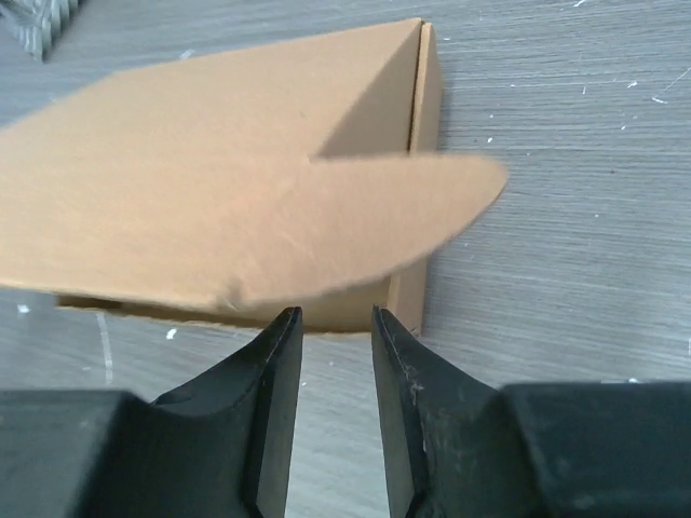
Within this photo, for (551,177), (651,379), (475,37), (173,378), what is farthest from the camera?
(173,378)

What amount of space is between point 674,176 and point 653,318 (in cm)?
8.2

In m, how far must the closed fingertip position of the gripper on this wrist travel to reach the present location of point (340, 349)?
0.137

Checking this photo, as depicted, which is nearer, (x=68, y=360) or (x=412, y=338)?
(x=412, y=338)

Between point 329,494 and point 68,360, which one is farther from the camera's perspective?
point 68,360

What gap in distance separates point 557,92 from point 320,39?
0.511 feet

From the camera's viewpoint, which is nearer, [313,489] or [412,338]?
[412,338]

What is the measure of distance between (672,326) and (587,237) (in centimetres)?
6.1

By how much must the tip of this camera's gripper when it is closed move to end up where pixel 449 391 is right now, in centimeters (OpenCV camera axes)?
(2.2, 0.5, -7.4)

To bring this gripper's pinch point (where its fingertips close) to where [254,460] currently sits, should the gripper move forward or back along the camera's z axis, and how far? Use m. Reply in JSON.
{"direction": "back", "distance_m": 0.080}

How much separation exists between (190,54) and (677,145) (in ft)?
1.312

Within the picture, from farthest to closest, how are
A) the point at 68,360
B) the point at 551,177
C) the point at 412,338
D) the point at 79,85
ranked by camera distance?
the point at 79,85, the point at 68,360, the point at 551,177, the point at 412,338

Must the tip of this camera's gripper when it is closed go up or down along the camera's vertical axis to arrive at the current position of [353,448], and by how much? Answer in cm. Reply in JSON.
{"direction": "down", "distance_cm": 9.7}

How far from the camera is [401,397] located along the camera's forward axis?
0.076 m

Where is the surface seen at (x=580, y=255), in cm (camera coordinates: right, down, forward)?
(13.8, -0.5, 24.2)

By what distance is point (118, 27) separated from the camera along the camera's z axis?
463 mm

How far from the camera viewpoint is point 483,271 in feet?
0.852

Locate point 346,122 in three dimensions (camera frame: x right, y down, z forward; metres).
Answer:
(0.003, -0.059, 0.178)

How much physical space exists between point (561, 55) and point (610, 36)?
2.9cm

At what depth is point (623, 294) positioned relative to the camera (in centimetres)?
23.0

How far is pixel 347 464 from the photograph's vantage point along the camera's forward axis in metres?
0.262

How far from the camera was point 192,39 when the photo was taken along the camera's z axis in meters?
0.412

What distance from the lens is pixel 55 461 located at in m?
0.031

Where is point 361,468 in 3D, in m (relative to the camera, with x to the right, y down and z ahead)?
(0.013, 0.125, 0.258)

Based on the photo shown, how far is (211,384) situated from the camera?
81 mm

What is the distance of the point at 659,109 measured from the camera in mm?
245

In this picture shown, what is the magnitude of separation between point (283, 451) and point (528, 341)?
187 mm
